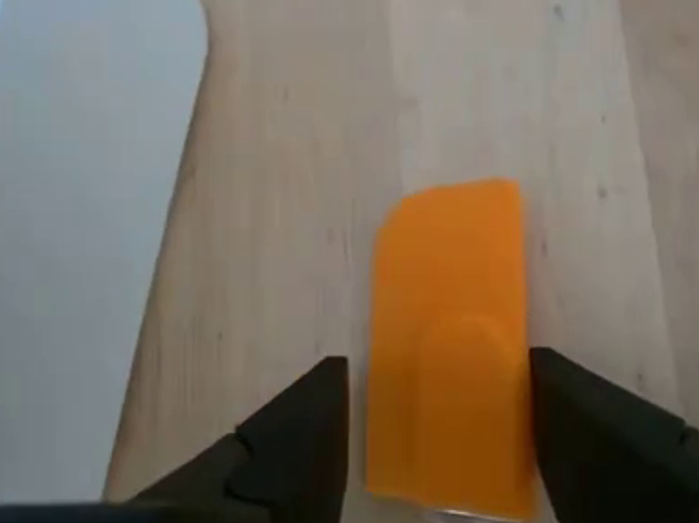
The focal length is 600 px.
to get to the orange spatula at column 450, row 356, which way does the gripper go and how far on each axis
Use millimetres. Digits only. Positive means right and down and forward. Answer: (+2, -8, -9)
